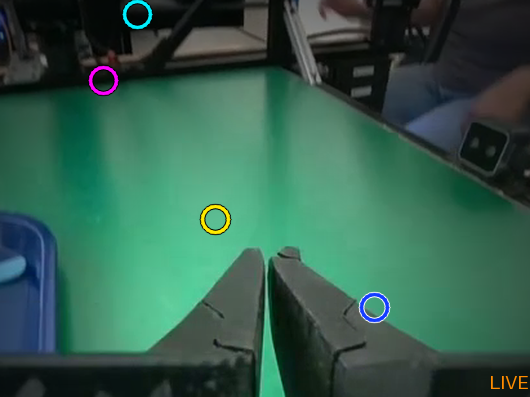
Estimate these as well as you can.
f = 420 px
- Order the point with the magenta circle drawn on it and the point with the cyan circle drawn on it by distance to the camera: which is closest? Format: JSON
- {"result": "point with the magenta circle drawn on it"}
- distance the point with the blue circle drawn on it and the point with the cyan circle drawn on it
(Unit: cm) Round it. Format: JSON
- {"result_cm": 91}
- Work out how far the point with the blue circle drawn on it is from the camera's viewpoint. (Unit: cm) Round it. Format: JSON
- {"result_cm": 26}
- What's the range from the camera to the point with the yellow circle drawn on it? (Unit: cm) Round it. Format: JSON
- {"result_cm": 34}
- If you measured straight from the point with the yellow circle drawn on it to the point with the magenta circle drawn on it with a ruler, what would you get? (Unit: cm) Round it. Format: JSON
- {"result_cm": 41}
